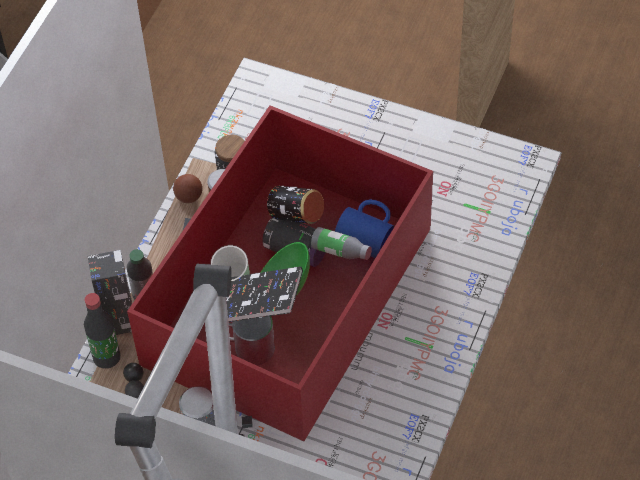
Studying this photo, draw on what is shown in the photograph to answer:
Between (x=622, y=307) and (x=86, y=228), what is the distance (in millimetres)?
1479

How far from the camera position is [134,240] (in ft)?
15.188

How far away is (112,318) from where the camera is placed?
3626 mm

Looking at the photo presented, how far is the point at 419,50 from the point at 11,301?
1750 millimetres

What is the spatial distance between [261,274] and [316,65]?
1.749m

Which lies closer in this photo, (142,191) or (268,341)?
(268,341)

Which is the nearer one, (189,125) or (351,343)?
(351,343)

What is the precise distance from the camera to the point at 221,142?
12.566 ft

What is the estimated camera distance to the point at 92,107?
4.065 metres

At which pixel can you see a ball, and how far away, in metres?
(187,188), 3.824 metres

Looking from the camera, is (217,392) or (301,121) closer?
(217,392)

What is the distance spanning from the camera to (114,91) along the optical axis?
416.6 cm

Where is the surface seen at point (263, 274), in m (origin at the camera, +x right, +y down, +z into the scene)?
(-0.117, 0.071, 3.521)

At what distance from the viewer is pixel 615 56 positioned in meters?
5.151

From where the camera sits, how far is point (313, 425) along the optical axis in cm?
354.4

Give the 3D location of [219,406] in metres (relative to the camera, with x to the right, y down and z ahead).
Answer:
(-0.193, 0.320, 3.268)

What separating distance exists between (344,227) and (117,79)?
0.786 m

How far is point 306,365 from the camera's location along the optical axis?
3625 mm
